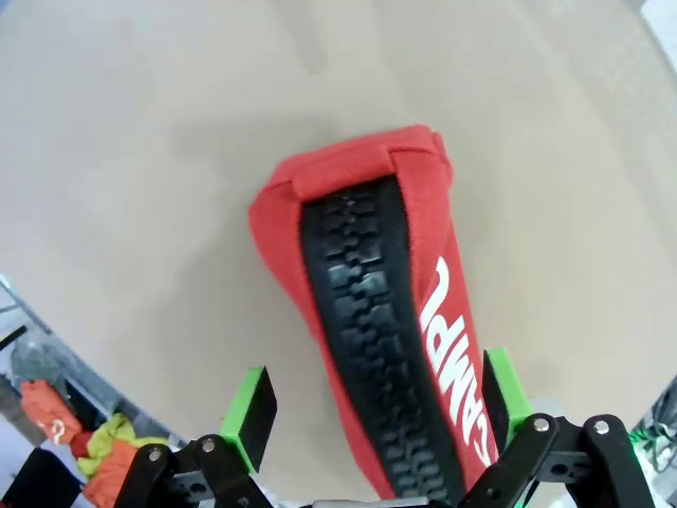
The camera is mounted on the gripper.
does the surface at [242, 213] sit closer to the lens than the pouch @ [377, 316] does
No
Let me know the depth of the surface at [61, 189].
17 centimetres
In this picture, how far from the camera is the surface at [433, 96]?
18 centimetres
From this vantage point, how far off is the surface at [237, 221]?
19 centimetres
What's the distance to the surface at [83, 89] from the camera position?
16 centimetres
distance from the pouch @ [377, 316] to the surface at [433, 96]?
13 centimetres
